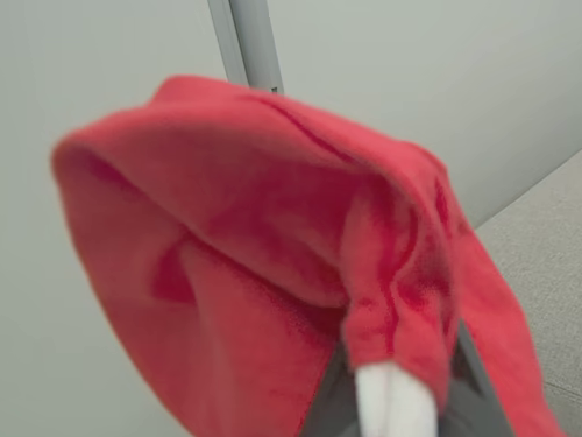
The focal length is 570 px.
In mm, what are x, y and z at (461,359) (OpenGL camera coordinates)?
(24, -20, -79)

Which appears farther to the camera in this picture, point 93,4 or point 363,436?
point 93,4

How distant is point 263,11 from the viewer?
27.31 inches

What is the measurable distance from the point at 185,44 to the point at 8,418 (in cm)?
40.8

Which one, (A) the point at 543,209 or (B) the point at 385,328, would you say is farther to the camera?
(A) the point at 543,209

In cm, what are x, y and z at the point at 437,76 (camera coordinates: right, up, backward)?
(23.7, 23.3, -92.1)

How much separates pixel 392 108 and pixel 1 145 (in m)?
0.521

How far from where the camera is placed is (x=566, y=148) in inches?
51.61

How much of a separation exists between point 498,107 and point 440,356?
1.086 m

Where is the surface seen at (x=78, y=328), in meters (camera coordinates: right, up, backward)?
(-0.209, -0.112, -0.623)

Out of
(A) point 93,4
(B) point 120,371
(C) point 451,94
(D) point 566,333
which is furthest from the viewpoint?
(C) point 451,94

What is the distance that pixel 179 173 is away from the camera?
95mm

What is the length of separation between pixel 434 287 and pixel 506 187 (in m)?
1.174

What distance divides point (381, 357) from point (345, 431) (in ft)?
0.035

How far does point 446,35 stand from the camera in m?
0.913

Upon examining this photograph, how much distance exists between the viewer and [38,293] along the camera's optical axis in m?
0.592

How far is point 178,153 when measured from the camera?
0.308 feet

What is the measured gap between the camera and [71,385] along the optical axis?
627mm

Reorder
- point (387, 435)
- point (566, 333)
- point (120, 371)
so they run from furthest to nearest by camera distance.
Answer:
point (120, 371) → point (566, 333) → point (387, 435)

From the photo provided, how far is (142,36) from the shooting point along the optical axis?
610 millimetres

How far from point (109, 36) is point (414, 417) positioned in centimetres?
58.3

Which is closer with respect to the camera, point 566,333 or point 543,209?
point 566,333

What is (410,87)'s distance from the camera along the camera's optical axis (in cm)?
88.6
